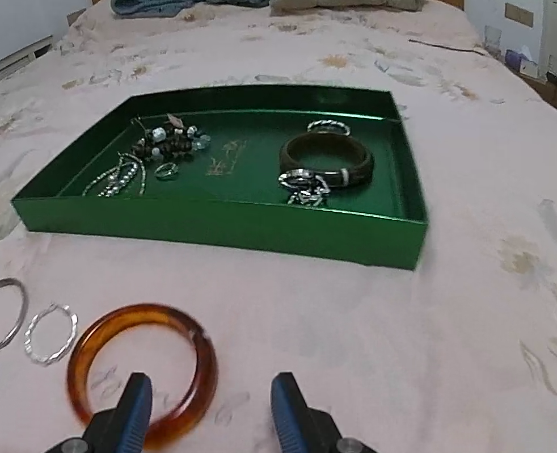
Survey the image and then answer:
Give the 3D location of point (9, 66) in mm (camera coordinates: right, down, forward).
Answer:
(-1470, -1043, 1440)

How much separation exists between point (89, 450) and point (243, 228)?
0.150 metres

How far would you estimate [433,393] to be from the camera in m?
0.134

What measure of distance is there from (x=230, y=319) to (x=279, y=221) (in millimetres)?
59

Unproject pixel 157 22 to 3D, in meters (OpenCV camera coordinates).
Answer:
(-0.426, -0.838, 1.163)

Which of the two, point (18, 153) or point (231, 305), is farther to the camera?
point (18, 153)

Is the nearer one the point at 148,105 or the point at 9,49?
the point at 148,105

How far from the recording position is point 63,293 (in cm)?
18.6

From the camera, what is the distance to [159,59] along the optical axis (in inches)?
25.91

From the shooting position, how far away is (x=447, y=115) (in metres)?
0.371

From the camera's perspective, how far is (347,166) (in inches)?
10.82

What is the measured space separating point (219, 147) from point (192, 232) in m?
0.129

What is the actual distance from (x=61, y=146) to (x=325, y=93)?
308mm

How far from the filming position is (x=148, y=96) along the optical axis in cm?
37.9

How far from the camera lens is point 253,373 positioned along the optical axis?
0.479 feet

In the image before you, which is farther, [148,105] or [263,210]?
[148,105]

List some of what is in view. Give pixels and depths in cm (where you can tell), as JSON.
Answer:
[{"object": "amber bangle", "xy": [205, 370]}, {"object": "green tray", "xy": [218, 235], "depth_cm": 20.5}]

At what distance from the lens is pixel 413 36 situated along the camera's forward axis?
0.826m
